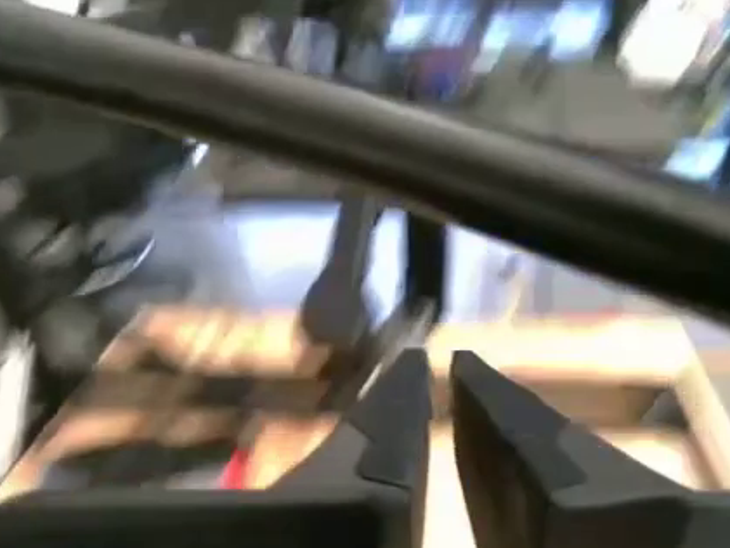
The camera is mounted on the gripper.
[request] Give me the depth of the spot at x=241, y=377.
[A] 38.3 in
[B] 27.3 in
[reply] B
[request] Given the spot at x=281, y=269 and the spot at x=365, y=203, return the one closer to the camera.
[A] the spot at x=365, y=203
[B] the spot at x=281, y=269
[reply] A
[request] From the camera, how far is the spot at x=240, y=287?
[A] 283.5 in
[B] 158.8 in
[C] 89.0 in
[reply] C
[request] Along the viewing direction, how far away is the spot at x=134, y=425?
[A] 25.6 in
[B] 13.5 in
[reply] A
[request] the depth at the spot at x=182, y=439?
[A] 13.7 in
[B] 23.9 in
[reply] B
[request] How far does the spot at x=548, y=118 sit from the spot at x=241, y=377?
[A] 12.9 in
[B] 23.0 in
[reply] B
[request] Depth of the spot at x=548, y=118 from the viewer?
[A] 19.4 in
[B] 33.1 in
[reply] B
